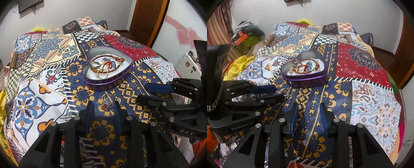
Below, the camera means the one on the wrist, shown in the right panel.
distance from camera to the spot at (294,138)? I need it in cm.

9.9 centimeters.

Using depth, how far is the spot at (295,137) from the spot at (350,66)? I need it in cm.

18.2 centimeters.

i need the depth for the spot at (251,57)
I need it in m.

0.548 meters.

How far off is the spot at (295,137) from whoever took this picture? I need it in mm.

99 millimeters.

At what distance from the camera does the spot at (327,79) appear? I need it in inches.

6.3 inches.

